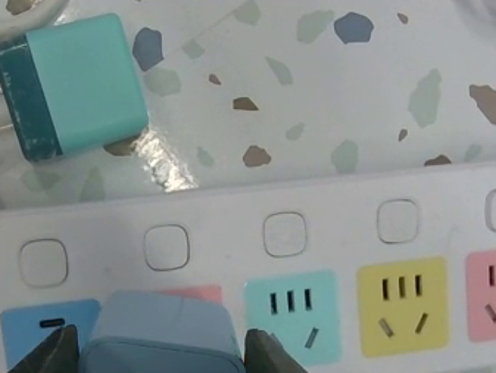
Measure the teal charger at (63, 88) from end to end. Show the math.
Physical span ≈ 4.4 cm
Edge pixels: (7, 105), (134, 68)
Apparent span = √((134 − 7)² + (105 − 68)²) = 132 px
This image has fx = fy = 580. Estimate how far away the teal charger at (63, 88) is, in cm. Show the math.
Distance = focal length × physical span ÷ apparent span = 580 × 4.4 ÷ 132 = 19.3 cm
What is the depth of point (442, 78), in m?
0.232
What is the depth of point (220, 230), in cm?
20.0
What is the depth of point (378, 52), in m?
0.228
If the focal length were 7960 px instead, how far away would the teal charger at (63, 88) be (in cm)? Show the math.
Distance = focal length × physical span ÷ apparent span = 7960 × 4.4 ÷ 132 = 265.3 cm
